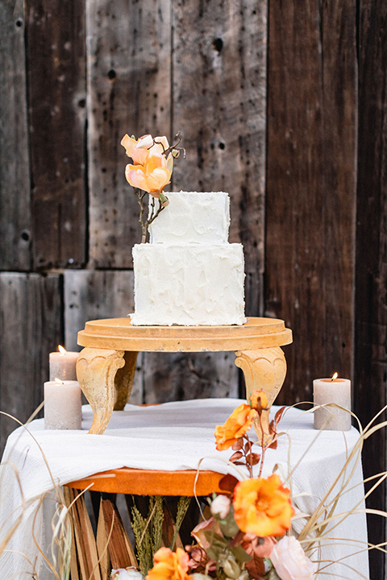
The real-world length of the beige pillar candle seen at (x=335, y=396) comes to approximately 11 centimetres.
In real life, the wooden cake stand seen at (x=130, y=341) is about 42 centimetres long.
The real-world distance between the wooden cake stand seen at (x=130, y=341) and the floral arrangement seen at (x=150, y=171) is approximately 34 centimetres.
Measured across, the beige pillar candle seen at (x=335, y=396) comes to 7 centimetres.
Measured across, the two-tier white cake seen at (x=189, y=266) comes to 22 centimetres.
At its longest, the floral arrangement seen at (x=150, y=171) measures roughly 21 centimetres.
